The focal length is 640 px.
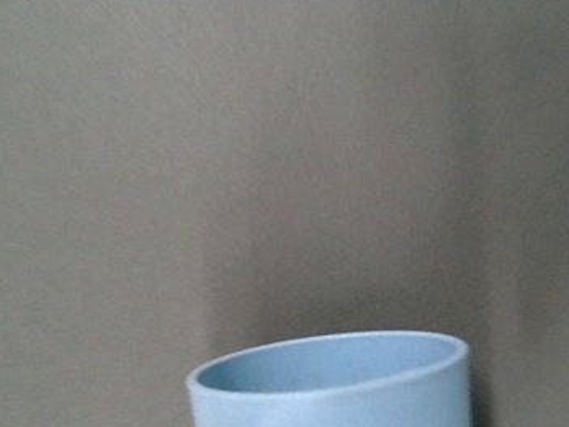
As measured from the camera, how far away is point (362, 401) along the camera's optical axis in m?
0.15

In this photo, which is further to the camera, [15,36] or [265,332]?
[15,36]

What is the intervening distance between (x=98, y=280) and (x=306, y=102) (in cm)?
9.8

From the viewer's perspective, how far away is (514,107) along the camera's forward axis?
0.738ft

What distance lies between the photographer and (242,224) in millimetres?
228

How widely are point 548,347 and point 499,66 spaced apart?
10.2 centimetres

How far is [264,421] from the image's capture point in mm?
151

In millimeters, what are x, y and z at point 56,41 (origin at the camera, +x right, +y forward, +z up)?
(-82, 245, 62)

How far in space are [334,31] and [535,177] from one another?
0.293 feet

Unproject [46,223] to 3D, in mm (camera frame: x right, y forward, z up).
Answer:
(-85, 235, -4)

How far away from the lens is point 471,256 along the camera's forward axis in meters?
0.22

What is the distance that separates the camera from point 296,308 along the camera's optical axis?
0.727ft

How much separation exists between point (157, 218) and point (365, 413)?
11.5 cm

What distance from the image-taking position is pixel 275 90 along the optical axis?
23.4 cm

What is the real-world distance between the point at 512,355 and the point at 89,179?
0.536ft

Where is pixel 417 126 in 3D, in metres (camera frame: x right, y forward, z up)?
(0.048, 0.227, 0.031)

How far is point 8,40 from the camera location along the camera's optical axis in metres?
0.25

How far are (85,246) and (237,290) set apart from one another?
0.187 feet

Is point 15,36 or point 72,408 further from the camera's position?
point 15,36

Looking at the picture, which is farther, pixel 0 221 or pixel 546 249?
pixel 0 221

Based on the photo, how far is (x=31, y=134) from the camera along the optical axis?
0.24 metres
